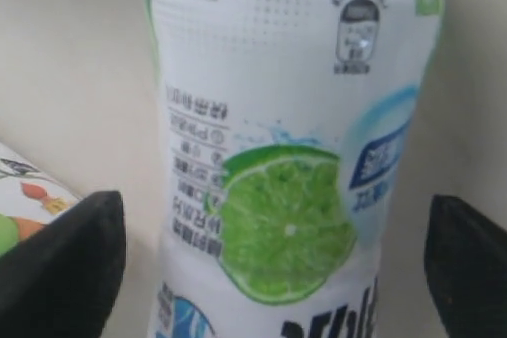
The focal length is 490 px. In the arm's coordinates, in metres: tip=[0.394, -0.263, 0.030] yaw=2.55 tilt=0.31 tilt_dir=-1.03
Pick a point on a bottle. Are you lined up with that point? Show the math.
Bottle: pixel (296, 5)
Going straight down, the gripper lands at: (283, 228)
Error right in the picture: about 0.008 m
Error up in the picture: about 0.055 m
Picture right, in the arm's axes = (cos(yaw), sin(yaw)) = (cos(2.55), sin(2.55)) = (-0.830, 0.558)
Picture up, in the arm's axes = (-sin(yaw), cos(yaw)) = (-0.558, -0.830)
Move = error right * picture right + error up * picture up = 0.008 * (-0.830, 0.558) + 0.055 * (-0.558, -0.830) = (-0.037, -0.041) m
Target = tip + move = (0.394, -0.263) + (-0.037, -0.041) = (0.357, -0.304) m
Distance to move = sqrt((-0.037)^2 + (-0.041)^2) = 0.055 m
Lined up (within 0.02 m)? 0.055 >= 0.02, so no
